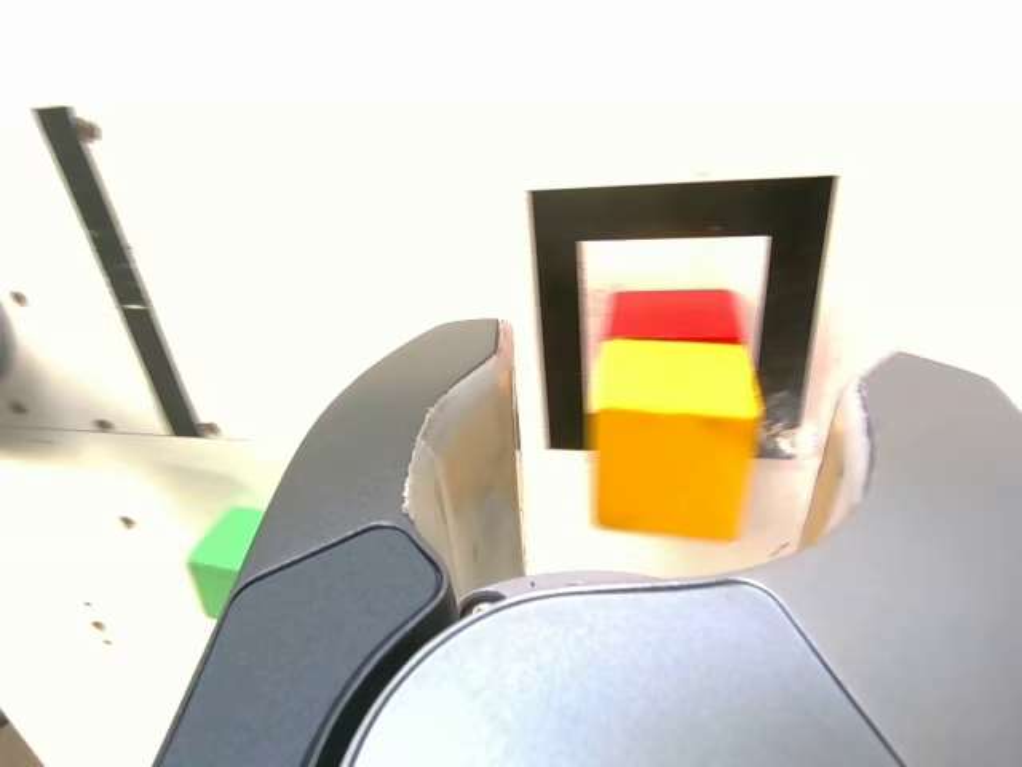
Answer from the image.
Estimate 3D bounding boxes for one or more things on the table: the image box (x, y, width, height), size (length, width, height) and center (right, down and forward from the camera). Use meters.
1. red cube: [605, 289, 139, 55]; [0.041, 0.007, 0.031]; [0.054, -0.024, 0.207] m

